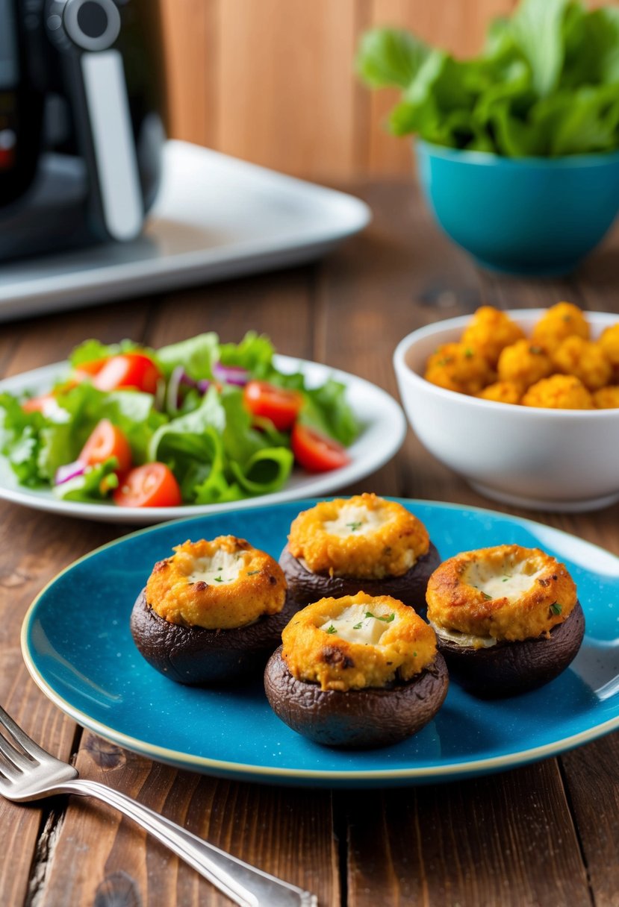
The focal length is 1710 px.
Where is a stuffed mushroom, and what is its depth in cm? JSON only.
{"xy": [357, 672], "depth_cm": 55.7}
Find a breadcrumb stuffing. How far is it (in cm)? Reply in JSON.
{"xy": [349, 647], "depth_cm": 56.0}
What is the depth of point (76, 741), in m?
0.61
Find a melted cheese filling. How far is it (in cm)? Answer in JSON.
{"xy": [361, 624], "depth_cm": 57.9}
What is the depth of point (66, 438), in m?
0.81
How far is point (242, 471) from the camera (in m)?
0.79
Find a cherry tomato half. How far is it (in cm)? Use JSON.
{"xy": [148, 487], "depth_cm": 77.0}
